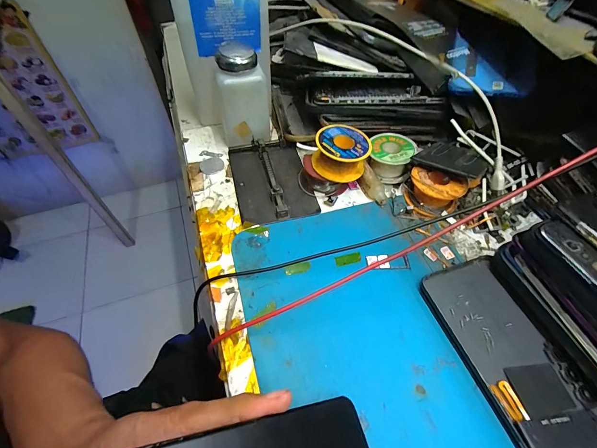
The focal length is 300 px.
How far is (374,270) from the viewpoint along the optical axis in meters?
0.265

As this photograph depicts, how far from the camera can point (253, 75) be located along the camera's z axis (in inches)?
12.19

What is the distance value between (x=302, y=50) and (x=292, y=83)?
0.215 feet

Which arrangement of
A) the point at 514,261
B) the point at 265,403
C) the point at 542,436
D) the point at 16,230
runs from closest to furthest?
the point at 265,403 < the point at 542,436 < the point at 514,261 < the point at 16,230

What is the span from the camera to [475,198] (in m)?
0.311

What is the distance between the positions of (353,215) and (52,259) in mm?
1560

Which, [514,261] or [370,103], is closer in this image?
[514,261]

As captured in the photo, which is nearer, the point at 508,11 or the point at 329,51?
the point at 508,11

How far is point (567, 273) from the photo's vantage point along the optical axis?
0.201 meters

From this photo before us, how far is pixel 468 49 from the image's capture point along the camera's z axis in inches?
12.51

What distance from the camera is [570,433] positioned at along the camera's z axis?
0.618 ft

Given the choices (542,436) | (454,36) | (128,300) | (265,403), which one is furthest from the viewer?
(128,300)

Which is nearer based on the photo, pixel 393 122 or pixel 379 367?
pixel 379 367

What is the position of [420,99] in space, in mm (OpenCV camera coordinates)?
(132, -135, 327)

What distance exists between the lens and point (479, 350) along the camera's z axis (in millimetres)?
222

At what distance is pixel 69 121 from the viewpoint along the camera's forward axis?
1.298 meters

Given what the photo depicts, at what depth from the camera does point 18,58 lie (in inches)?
42.30

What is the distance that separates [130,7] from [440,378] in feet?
6.311

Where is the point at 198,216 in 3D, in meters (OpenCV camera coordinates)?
(-0.100, -0.008, 0.304)

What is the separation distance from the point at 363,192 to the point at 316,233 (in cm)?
7.8

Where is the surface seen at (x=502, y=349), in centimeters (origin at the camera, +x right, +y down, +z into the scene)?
(15.1, 9.3, 22.3)

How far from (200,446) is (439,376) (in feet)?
0.551

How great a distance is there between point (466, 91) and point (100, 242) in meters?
1.575
